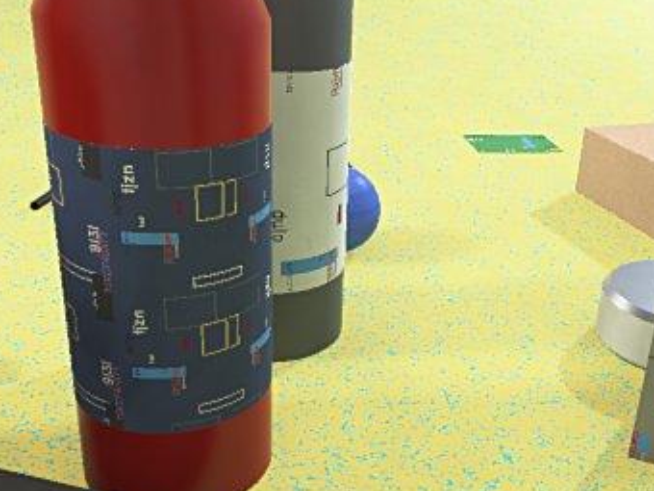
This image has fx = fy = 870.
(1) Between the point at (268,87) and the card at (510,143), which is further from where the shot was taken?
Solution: As for the card at (510,143) and the point at (268,87), the farther away is the card at (510,143).
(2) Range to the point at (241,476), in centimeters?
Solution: Seen from the camera, the point at (241,476) lies at a depth of 36.3 cm.
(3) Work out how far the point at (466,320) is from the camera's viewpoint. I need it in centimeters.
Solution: Measured from the camera, the point at (466,320) is 50.1 cm away.
